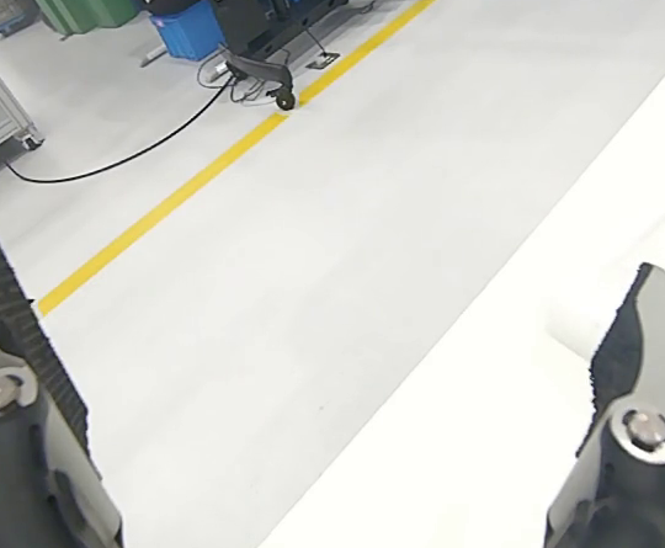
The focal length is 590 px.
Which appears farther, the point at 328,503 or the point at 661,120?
the point at 661,120

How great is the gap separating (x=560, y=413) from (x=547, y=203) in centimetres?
112.7

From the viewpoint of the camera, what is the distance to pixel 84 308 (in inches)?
68.11

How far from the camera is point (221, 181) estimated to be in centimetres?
199.8

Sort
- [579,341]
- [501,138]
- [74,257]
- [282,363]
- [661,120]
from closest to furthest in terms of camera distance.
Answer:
[579,341], [661,120], [282,363], [501,138], [74,257]

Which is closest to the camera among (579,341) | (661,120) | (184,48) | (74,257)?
(579,341)

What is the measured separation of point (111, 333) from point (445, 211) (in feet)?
3.130

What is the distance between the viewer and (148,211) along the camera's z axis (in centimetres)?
200.9

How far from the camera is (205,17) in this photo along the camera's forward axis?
2.846 metres

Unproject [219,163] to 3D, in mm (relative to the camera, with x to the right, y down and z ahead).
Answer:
(-402, -395, 2085)

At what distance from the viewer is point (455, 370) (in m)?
0.432

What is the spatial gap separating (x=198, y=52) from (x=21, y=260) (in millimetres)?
1436

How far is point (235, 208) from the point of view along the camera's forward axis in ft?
6.065

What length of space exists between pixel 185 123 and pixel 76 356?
1.185 m

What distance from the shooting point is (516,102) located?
1.763m

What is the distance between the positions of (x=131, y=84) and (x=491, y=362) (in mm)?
2994

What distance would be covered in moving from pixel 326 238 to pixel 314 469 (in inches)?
25.92

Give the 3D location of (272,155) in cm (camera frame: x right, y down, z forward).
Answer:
(-20.5, -40.5, 200.4)

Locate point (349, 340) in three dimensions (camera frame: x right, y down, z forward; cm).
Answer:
(3.7, 14.7, 132.7)

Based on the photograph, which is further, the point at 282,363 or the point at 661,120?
the point at 282,363

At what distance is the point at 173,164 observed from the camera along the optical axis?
2.201m

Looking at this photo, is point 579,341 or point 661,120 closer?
point 579,341

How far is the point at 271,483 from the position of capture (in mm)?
1140
